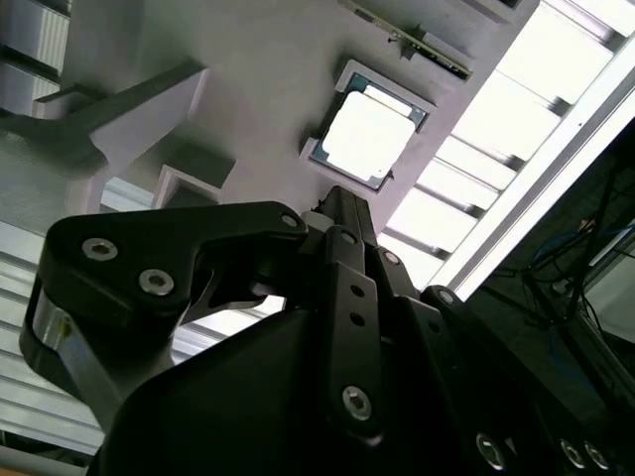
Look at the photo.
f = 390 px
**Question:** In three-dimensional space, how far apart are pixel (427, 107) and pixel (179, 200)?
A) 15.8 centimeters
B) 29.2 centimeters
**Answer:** A

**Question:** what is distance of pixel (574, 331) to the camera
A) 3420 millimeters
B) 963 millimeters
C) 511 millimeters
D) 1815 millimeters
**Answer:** B

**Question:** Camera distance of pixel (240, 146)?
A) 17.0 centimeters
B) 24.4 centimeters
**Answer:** B

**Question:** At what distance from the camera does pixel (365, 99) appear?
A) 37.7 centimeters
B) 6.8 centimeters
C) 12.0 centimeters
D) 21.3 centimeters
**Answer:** D

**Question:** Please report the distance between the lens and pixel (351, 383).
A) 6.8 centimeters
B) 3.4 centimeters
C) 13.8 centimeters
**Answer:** A

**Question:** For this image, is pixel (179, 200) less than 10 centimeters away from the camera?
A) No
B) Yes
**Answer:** A

